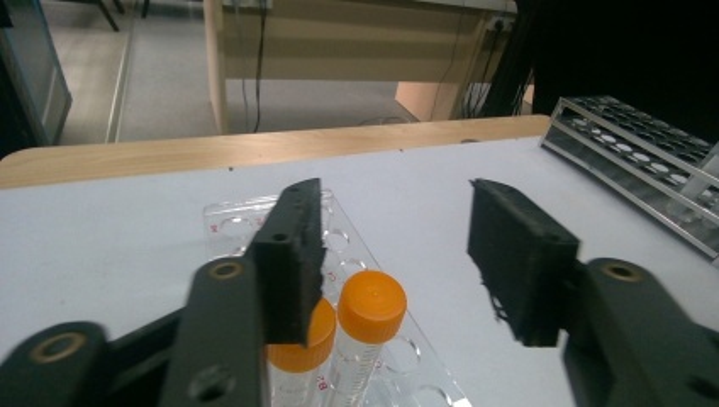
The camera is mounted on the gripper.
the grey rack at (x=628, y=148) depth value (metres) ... 0.434
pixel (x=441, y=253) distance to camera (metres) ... 0.315
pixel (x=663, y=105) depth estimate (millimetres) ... 965
